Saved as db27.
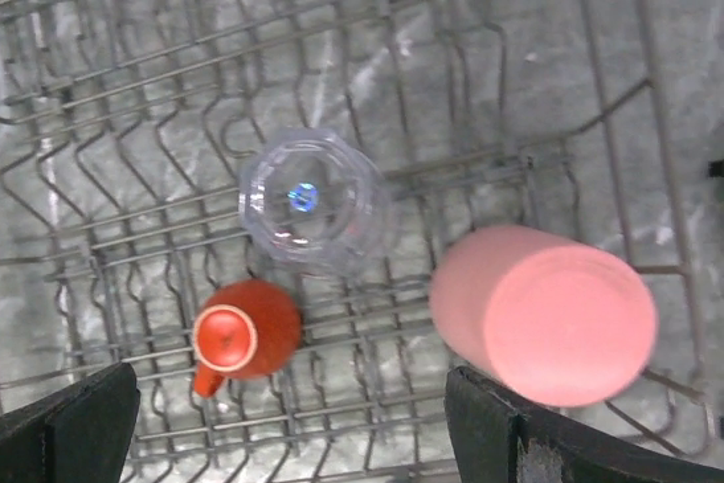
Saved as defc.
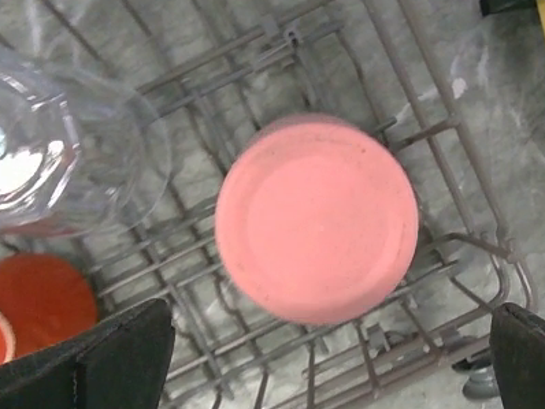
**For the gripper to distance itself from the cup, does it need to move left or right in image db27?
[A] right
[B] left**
A

